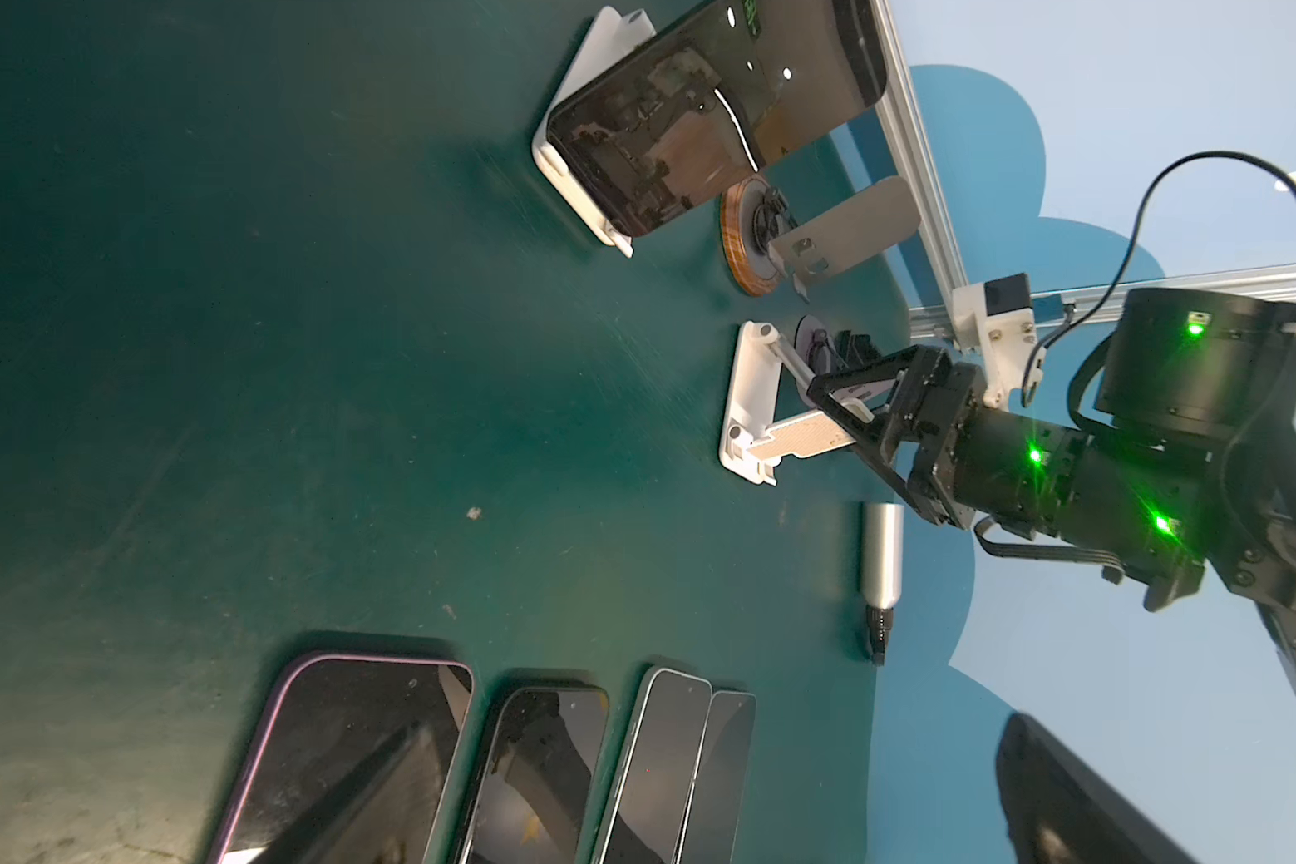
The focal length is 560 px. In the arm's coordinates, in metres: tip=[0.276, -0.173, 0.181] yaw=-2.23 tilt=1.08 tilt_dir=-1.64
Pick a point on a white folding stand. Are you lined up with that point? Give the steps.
White folding stand: at (610, 37)
Spot straight below the gripper: (280, 603)
Gap right in the image ≈ 0.135 m
Gap up in the image ≈ 0.253 m
Image right, in the arm's axes = (cos(yaw), sin(yaw)) = (cos(-2.23), sin(-2.23)) = (-0.612, -0.790)
Image up, in the arm's axes = (-sin(yaw), cos(yaw)) = (0.790, -0.612)
Move = gap right * image right + gap up * image up = 0.135 * (-0.612, -0.790) + 0.253 * (0.790, -0.612) = (0.117, -0.261) m
Target = tip + move = (0.276, -0.173) + (0.117, -0.261) = (0.393, -0.434) m
Distance to move = sqrt(0.117^2 + (-0.261)^2) = 0.286 m
Lined up (within 0.02 m)? 0.286 >= 0.02, so no
